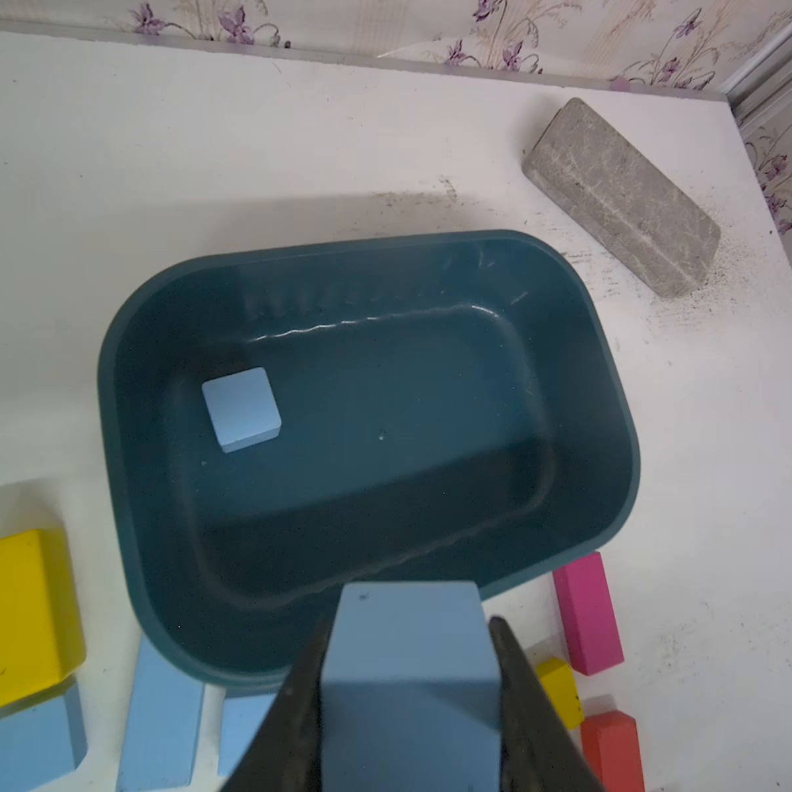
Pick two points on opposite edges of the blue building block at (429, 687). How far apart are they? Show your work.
Physical span ≈ 2.9 cm
Edges: (321, 687), (500, 687)
Span in pixels = 500 - 321 = 179 px
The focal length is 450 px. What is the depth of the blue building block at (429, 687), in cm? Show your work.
Distance = focal length * physical span / span in pixels = 450 * 2.9 / 179 = 7.3 cm
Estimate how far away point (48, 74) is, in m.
0.25
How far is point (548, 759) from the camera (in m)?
0.06
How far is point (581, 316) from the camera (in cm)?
25.6
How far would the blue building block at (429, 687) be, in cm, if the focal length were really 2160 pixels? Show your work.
Distance = focal length * physical span / span in pixels = 2160 * 2.9 / 179 = 35.0 cm
